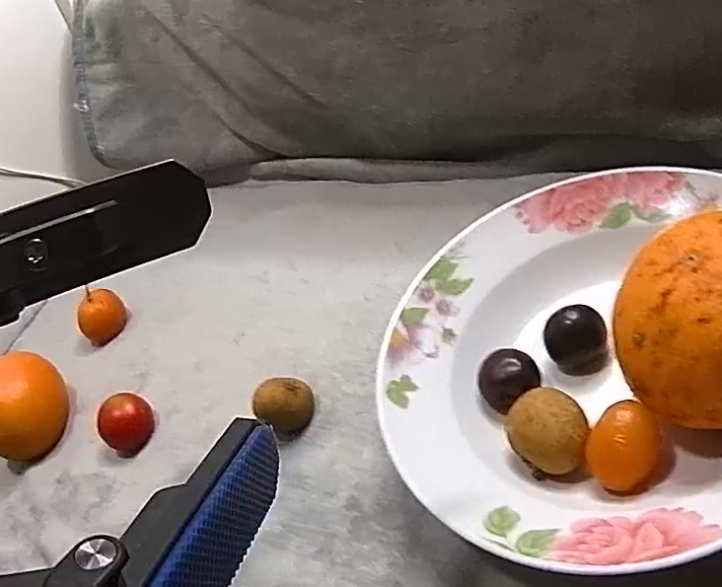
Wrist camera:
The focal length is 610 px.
- Estimate the camera's range to the point at 260,452.
- 11.5 cm
- Please report the distance between the lens and the point at 23,411.
- 32.5 cm
- Which has the lower depth value, the point at 64,548 or the point at 355,32?
- The point at 64,548
- What's the distance from my viewpoint to the point at 432,5?
- 28.2 cm
